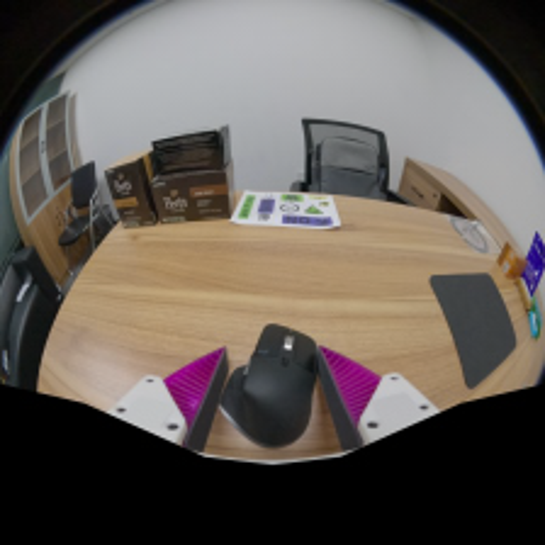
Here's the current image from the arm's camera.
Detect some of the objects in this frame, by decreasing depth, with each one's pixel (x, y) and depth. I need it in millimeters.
- black mesh office chair: [341, 156]; 721 mm
- white sticker sheet: [254, 208]; 413 mm
- brown cardboard box: [195, 195]; 343 mm
- brown cardboard box: [130, 178]; 296 mm

